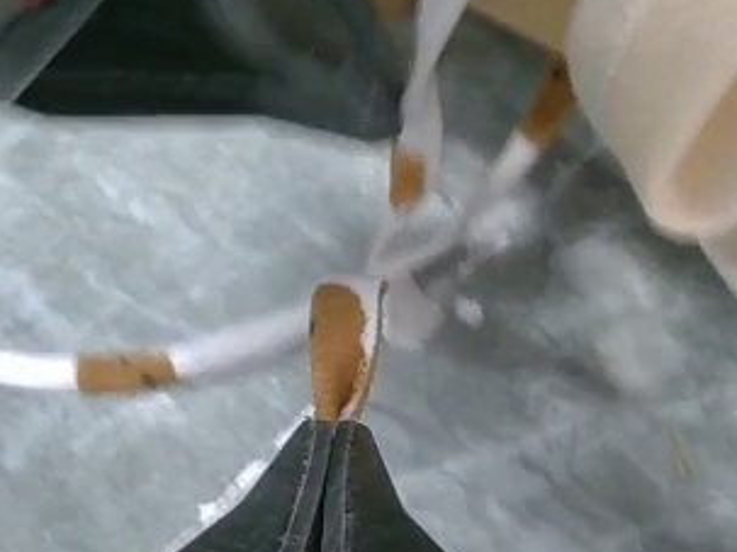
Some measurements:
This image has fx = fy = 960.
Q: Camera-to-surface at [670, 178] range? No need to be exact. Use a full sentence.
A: The camera is separated from the surface at [670, 178] by 5in.
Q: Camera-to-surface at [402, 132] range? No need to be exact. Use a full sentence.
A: The camera is separated from the surface at [402, 132] by 8in.
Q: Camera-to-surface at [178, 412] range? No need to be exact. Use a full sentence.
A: The camera is separated from the surface at [178, 412] by 10in.
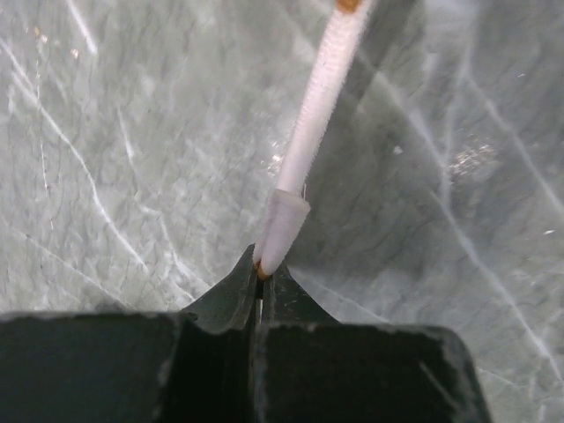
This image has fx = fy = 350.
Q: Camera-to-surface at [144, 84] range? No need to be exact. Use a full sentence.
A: The camera is separated from the surface at [144, 84] by 5in.
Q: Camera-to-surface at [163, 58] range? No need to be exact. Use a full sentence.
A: The camera is separated from the surface at [163, 58] by 5in.
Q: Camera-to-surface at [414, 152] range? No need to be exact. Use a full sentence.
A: The camera is separated from the surface at [414, 152] by 5in.
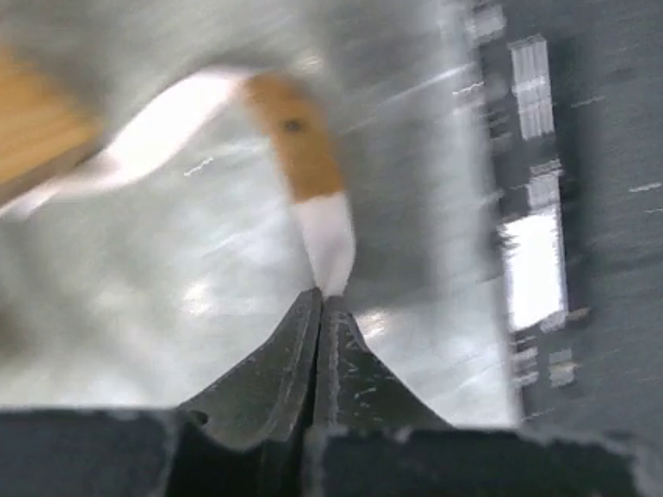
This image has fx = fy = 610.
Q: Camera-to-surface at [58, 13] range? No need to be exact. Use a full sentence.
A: The camera is separated from the surface at [58, 13] by 5in.
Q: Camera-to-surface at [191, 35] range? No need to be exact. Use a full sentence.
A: The camera is separated from the surface at [191, 35] by 5in.
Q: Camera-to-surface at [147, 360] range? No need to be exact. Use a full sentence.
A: The camera is separated from the surface at [147, 360] by 7in.
